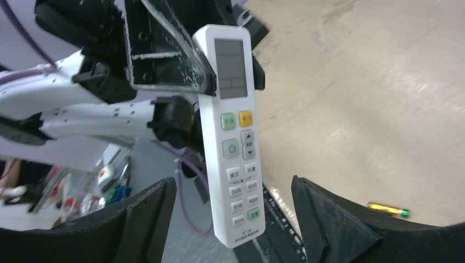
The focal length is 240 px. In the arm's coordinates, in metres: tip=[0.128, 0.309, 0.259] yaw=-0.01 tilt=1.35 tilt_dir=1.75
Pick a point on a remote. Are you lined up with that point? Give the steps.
Remote: at (228, 110)
Going straight down, the gripper lands at: (257, 184)
Error right in the picture: about 0.007 m, ignoring height (the point only appears left of the landing spot because of the viewpoint)
Error up in the picture: about 0.039 m
Picture right, in the arm's axes = (cos(yaw), sin(yaw)) = (cos(-0.01), sin(-0.01)) = (1.000, -0.010)
Picture up, in the arm's axes = (-sin(yaw), cos(yaw)) = (0.010, 1.000)
Move = error right * picture right + error up * picture up = 0.007 * (1.000, -0.010) + 0.039 * (0.010, 1.000) = (0.007, 0.039) m
Goal = tip + move = (0.128, 0.309) + (0.007, 0.039) = (0.135, 0.348) m
Length of the move = sqrt(0.007^2 + 0.039^2) = 0.040 m
Lined up (within 0.02 m)? 0.040 >= 0.02, so no
